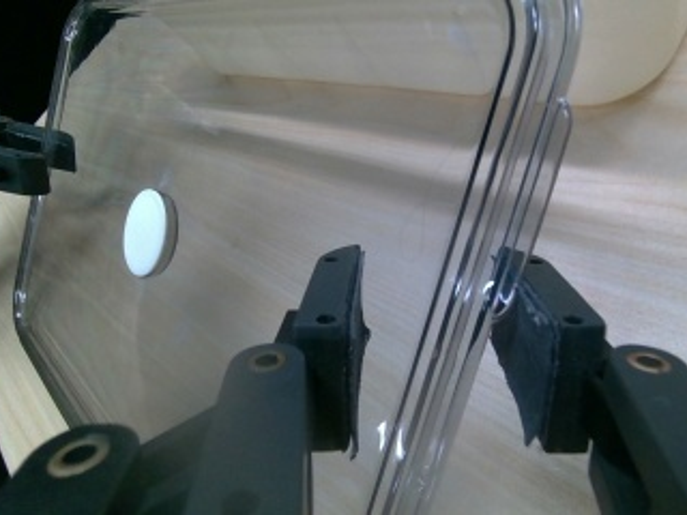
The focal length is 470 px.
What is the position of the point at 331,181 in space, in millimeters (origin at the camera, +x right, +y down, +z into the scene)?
(-5, -35, 214)

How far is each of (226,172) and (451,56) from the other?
0.143 meters

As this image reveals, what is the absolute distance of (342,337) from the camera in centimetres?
7.3

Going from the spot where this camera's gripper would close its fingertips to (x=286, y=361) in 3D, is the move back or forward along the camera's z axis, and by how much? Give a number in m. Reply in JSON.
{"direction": "back", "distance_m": 0.041}

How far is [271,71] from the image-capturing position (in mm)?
268

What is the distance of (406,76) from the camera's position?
198mm

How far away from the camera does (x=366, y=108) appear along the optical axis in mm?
223

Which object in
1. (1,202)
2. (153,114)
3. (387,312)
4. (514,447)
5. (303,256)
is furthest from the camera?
(1,202)

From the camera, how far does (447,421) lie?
13.2cm

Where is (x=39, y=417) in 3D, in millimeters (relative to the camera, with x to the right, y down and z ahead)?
(-156, 83, 256)

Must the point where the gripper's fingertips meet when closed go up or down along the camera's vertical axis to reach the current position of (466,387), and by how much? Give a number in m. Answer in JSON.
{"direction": "down", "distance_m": 0.028}

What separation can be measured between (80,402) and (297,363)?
222mm

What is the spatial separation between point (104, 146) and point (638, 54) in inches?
14.23

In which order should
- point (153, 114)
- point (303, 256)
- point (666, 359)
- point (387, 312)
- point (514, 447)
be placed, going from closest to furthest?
point (666, 359) → point (514, 447) → point (387, 312) → point (303, 256) → point (153, 114)

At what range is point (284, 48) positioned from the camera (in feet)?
0.763

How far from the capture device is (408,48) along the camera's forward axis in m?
0.180

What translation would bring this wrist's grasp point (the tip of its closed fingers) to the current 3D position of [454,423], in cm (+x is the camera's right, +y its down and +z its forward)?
(1.3, 4.0, 2.3)

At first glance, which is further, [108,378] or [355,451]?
[108,378]

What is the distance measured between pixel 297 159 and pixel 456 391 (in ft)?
0.482

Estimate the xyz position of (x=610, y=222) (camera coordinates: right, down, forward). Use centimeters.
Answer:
(8.2, -1.1, 13.6)

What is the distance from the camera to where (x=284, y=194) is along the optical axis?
228 mm

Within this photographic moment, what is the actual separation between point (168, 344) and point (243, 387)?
17.5 centimetres

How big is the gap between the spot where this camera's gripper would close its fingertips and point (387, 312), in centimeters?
5.6

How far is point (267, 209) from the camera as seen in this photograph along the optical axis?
0.230 metres

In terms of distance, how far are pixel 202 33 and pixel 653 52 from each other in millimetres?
229

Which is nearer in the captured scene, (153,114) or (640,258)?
(640,258)

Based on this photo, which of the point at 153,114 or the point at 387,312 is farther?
the point at 153,114
